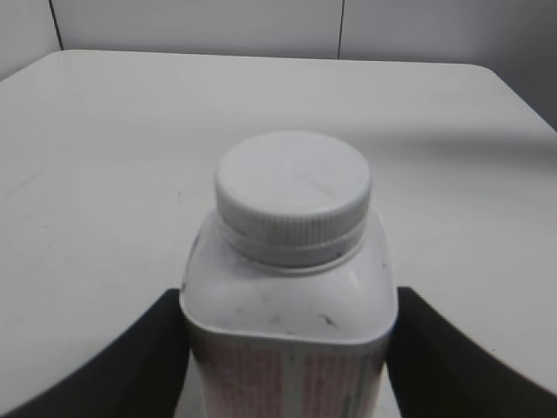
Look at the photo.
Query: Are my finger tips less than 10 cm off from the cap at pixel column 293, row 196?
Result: yes
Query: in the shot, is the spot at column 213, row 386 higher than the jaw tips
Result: no
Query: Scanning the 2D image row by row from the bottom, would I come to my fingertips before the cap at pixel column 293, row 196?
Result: yes
